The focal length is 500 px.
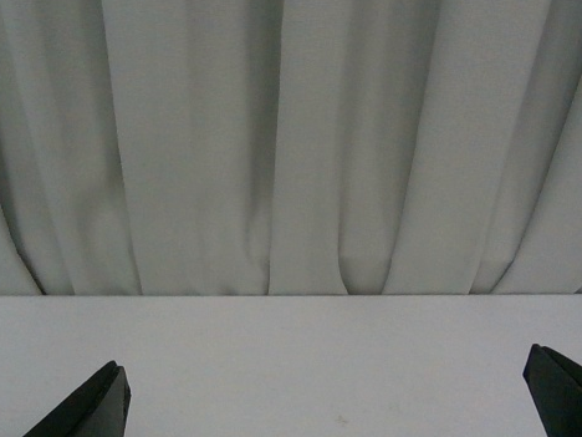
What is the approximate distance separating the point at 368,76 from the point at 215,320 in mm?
285

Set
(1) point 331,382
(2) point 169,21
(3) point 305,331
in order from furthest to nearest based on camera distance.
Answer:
(3) point 305,331 → (1) point 331,382 → (2) point 169,21

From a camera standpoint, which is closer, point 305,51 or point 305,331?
point 305,51

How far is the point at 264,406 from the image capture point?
1.364 ft

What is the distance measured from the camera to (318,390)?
43.4 cm

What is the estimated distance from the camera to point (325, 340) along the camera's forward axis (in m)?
0.496

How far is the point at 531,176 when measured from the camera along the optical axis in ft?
1.618

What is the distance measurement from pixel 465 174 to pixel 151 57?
11.50 inches

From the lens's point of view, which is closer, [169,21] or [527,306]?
[169,21]

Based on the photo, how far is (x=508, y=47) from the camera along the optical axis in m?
0.404

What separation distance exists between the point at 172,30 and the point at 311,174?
0.167 meters

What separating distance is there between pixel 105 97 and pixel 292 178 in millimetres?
182

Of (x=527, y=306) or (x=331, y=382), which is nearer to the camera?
(x=331, y=382)

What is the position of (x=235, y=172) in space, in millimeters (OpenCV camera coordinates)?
(-52, -43, 469)

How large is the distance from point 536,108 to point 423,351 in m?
0.246

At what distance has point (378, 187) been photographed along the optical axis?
1.605 ft

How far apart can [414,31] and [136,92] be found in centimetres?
23.7

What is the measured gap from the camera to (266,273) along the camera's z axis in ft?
1.794

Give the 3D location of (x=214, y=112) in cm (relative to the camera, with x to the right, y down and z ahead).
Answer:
(-6.7, -9.1, 43.4)

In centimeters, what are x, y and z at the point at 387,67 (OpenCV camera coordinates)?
(8.2, -12.8, 43.5)

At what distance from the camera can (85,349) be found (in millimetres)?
474

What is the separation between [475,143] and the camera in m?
0.446

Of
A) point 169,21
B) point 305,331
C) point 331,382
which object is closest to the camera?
point 169,21
